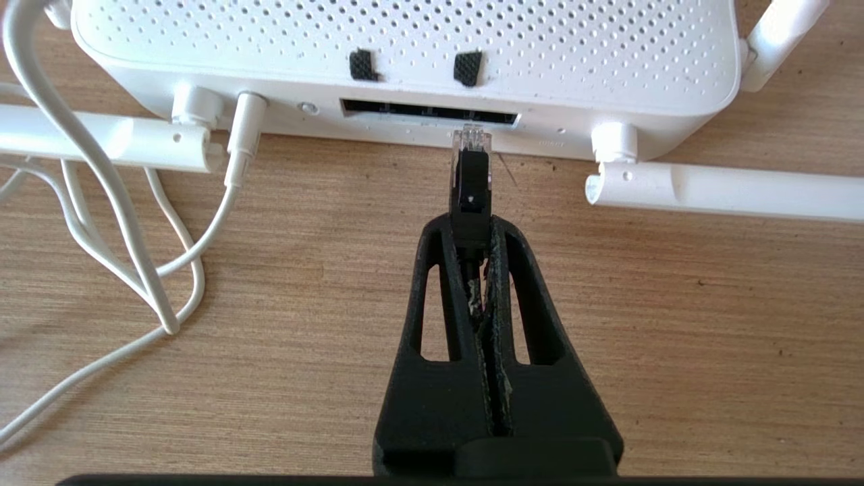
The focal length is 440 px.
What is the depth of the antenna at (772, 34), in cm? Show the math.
Real span ≈ 1.5 cm
Endpoints: (758, 22), (792, 50)
Span in the image = sqrt((792 - 758)^2 + (50 - 22)^2) = 44 px
Distance = focal length * real span / span in the image = 440 * 1.5 / 44 = 15.0 cm
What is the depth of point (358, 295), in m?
0.16
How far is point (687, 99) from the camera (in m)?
0.14
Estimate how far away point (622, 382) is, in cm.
15.6
